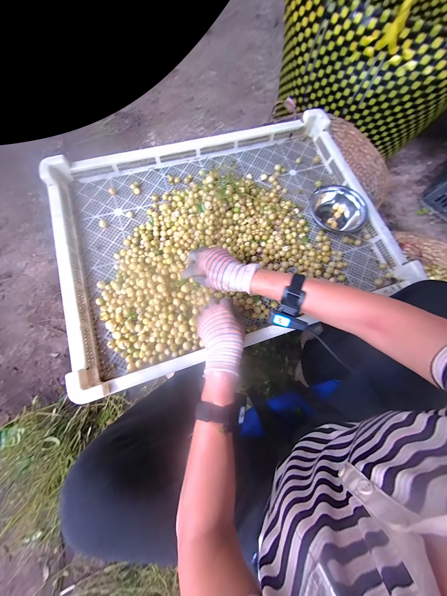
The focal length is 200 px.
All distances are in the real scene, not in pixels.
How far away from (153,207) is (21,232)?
719 millimetres

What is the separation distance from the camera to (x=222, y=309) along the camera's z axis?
0.361 metres

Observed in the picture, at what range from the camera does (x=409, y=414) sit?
22.7 centimetres

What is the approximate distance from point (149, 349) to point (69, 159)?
112.8 cm

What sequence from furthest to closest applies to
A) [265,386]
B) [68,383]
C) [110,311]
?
[265,386], [110,311], [68,383]

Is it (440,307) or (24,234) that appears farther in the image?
(24,234)

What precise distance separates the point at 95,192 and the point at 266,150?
0.535 m

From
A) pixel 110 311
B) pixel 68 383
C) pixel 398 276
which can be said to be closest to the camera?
pixel 68 383

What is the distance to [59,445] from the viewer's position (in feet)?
1.723

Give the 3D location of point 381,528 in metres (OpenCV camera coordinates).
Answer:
(0.118, 0.172, 0.148)

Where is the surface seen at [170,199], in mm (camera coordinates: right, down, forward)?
(-149, -277, 559)

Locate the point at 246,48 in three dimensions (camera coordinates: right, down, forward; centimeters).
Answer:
(15.2, -162.1, 129.6)

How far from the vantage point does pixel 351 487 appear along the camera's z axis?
18.6cm

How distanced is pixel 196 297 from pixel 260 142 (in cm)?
55.8

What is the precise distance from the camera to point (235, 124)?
1091 mm

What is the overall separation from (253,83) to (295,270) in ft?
4.521

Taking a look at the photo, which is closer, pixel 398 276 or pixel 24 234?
pixel 398 276

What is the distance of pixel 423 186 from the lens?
1.078m

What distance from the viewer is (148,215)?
542mm

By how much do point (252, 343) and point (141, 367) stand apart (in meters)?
0.241

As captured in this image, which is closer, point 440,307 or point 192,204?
point 440,307

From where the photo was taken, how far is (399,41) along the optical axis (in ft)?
2.032

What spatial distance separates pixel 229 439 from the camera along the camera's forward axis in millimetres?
288
